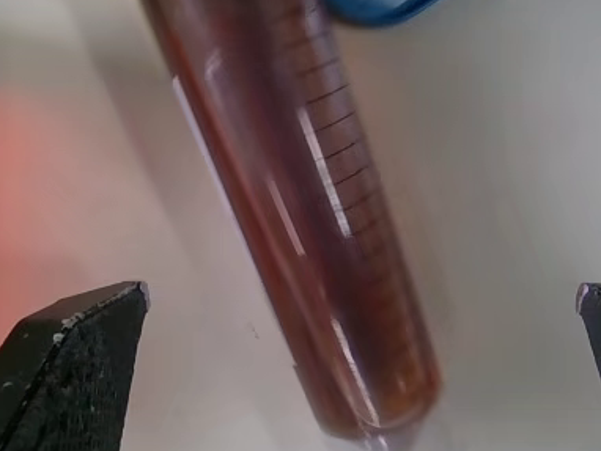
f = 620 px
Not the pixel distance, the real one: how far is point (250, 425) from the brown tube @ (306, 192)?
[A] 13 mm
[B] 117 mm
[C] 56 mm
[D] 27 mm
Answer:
C
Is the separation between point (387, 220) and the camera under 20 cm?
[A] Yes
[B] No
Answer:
A
